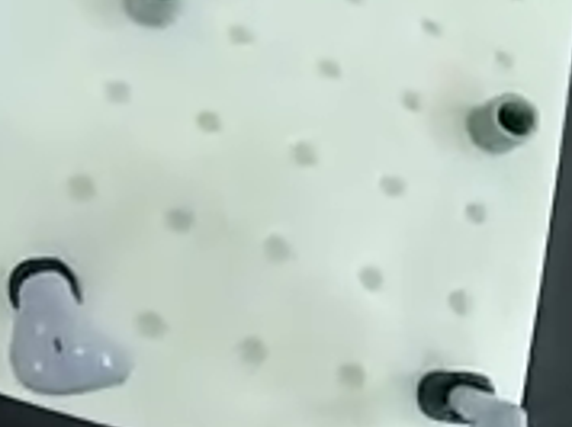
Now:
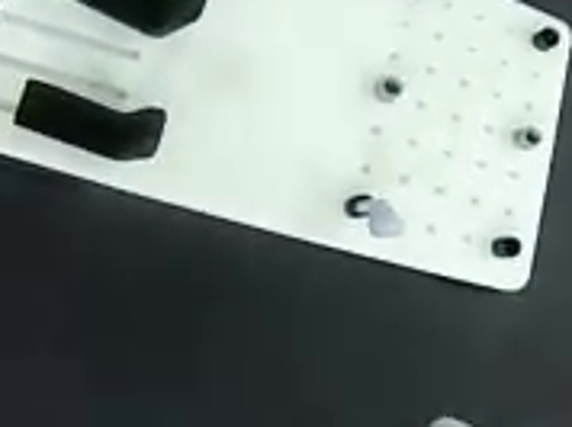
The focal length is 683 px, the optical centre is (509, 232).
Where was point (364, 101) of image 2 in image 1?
[116, 17]
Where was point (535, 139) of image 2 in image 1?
[519, 125]
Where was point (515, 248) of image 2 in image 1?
[479, 393]
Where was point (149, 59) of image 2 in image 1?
out of view
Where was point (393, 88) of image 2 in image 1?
out of view
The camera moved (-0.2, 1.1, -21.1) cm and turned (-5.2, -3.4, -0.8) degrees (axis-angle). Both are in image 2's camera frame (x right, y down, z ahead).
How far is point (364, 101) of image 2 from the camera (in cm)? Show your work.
Match in image 1: (116, 17)
Lens distortion: too large to triangulate
Estimated depth ≈ 32.2 cm
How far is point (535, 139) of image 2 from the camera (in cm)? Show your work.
Match in image 1: (519, 125)
Lens distortion: small
With the camera's turn undone = (519, 125) rotated by (5.2, 3.4, 0.8) degrees = (562, 60)
Parallax in y = 60 - 139 = -79 px
Pixels from centre = 60 - 232 = -172 px
Depth = (focal length · move down - pixels from centre · move ahead) / parallax = (683 · 1.1 - (-172) · (-21.1)) / (-79) = (751.3 - 3629.2) / (-79) = -2877.9 / (-79) = 36.4 cm
